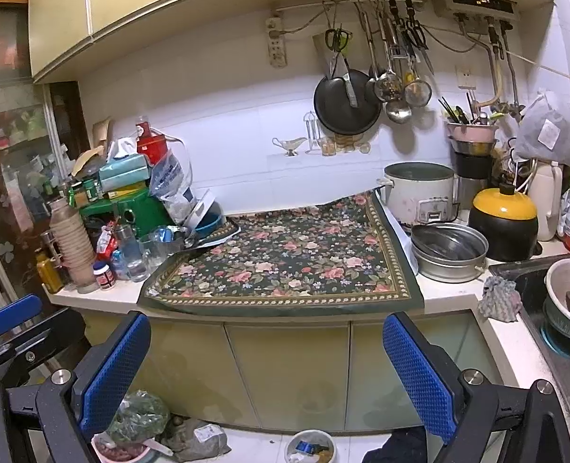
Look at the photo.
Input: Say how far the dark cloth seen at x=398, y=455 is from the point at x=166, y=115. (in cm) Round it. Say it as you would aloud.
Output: one hundred fifty-nine centimetres
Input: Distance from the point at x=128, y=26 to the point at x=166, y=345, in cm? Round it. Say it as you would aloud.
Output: one hundred one centimetres
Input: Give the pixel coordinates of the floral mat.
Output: x=287, y=258
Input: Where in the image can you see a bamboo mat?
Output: not in view
